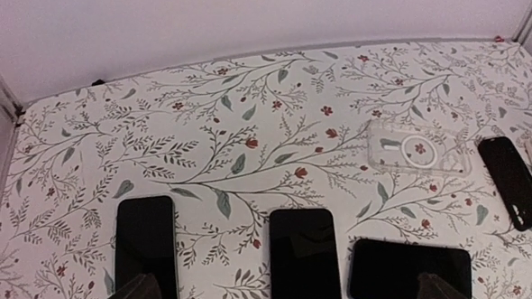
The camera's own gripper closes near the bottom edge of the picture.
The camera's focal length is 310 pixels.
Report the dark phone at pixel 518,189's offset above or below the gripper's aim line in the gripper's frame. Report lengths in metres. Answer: It's 0.131 meters down.
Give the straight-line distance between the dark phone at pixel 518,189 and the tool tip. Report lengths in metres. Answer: The gap is 0.431 meters.
